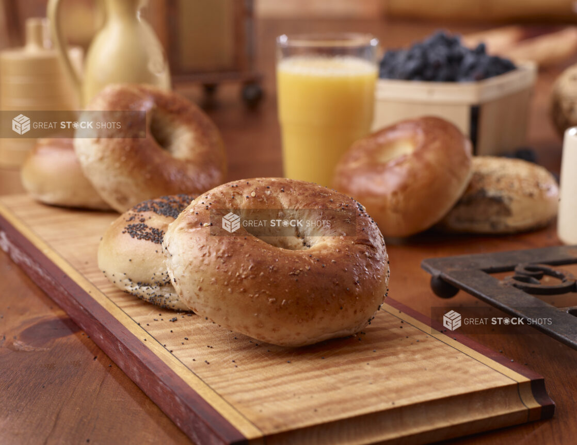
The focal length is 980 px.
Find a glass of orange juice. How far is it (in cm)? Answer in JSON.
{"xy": [323, 99], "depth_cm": 79.1}
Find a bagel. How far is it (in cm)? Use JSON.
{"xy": [278, 263], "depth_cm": 53.7}
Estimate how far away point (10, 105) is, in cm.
85.5
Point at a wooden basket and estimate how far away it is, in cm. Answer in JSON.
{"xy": [465, 106], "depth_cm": 82.2}
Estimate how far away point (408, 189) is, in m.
0.69
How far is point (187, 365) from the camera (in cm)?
53.1
